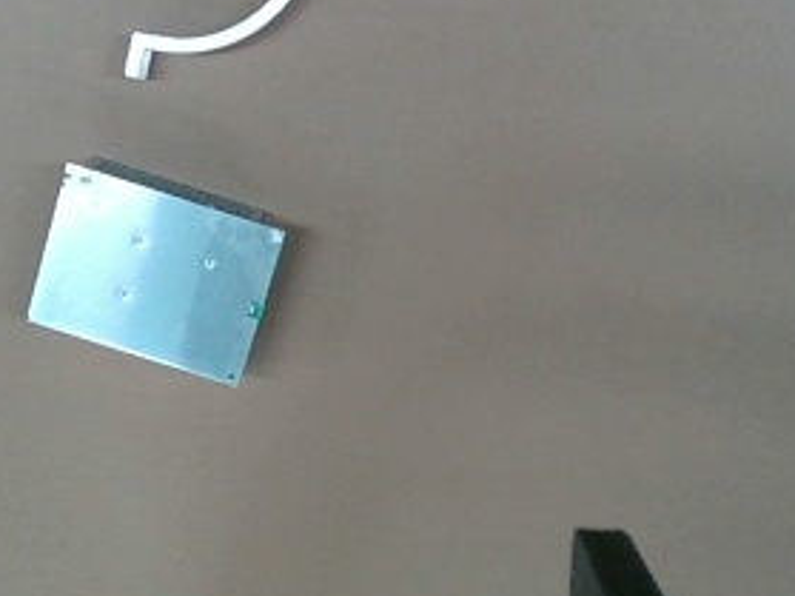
Q1. Suppose I mirror this picture across its horizontal axis. Would the silver box at (155, 272) then appear on the left or right?
A1. left

Q2. For the longest reach from an image edge to the silver box at (155, 272), should the arm enter from the right or left edge?
A2. right

